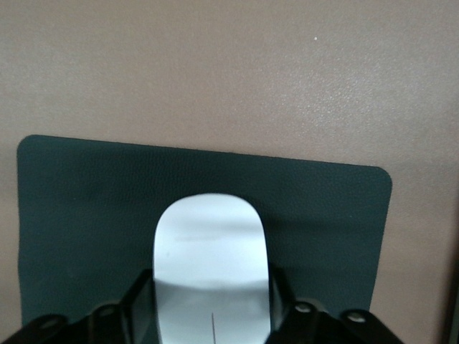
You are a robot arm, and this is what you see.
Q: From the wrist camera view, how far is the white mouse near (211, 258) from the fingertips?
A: I'd put it at 3.1 cm.
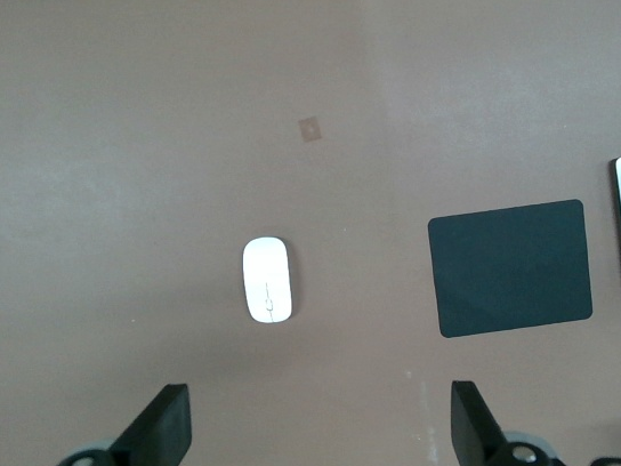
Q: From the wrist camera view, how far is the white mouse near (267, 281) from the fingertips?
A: I'd put it at 42.3 cm.
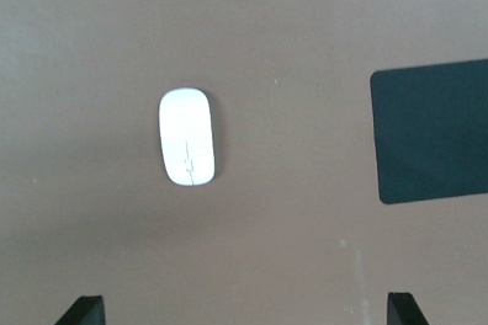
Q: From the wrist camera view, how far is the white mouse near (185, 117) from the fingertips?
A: I'd put it at 39.7 cm.
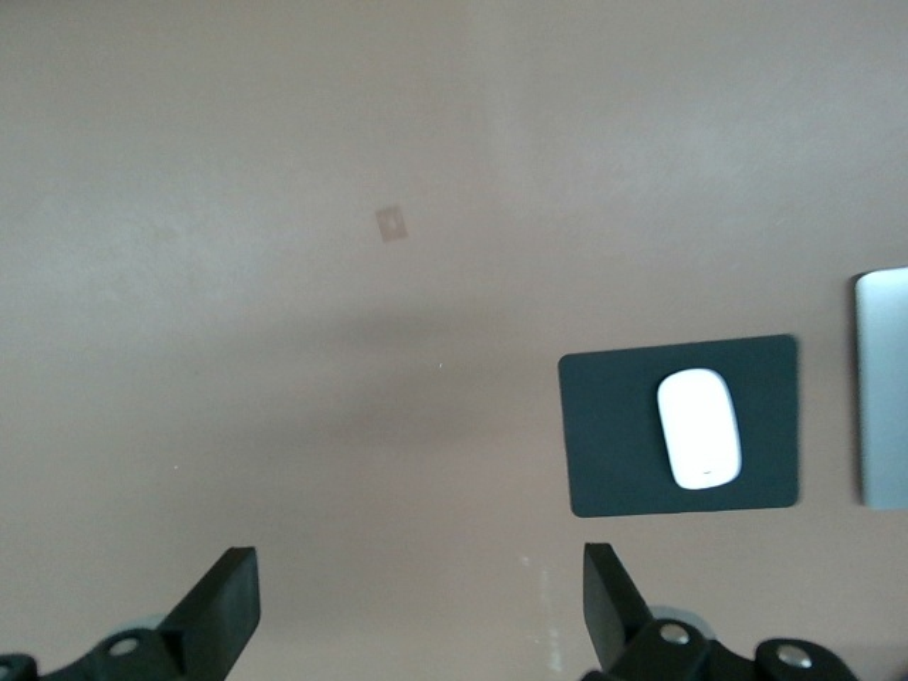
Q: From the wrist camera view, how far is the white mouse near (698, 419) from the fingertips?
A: I'd put it at 38.0 cm.
